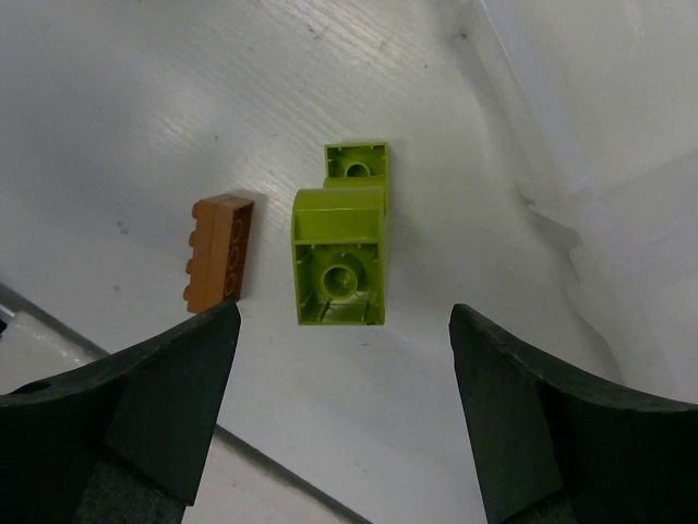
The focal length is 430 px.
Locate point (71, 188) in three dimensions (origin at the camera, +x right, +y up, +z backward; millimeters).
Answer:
(-173, 43, -257)

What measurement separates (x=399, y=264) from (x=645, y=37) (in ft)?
0.539

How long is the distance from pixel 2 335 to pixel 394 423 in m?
0.267

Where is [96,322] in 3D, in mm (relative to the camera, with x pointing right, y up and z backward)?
(-172, -41, -280)

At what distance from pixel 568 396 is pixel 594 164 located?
19.0 cm

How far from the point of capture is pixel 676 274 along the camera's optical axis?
0.231m

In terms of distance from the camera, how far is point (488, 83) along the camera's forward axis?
217 millimetres

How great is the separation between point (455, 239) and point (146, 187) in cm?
18.3

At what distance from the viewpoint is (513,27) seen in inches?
5.63

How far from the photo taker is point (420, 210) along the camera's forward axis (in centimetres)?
23.8

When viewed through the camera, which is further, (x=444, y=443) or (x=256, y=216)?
(x=444, y=443)

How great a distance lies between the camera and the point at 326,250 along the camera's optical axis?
0.511ft

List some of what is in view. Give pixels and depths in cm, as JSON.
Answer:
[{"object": "green brick", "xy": [341, 257], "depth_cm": 15.4}]

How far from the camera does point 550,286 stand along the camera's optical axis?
0.241 meters

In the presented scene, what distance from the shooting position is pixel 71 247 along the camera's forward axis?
0.267 meters

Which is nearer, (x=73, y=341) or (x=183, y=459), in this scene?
(x=183, y=459)

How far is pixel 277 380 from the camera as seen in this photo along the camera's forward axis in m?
0.276

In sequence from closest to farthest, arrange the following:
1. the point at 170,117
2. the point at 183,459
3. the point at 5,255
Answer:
the point at 183,459
the point at 170,117
the point at 5,255
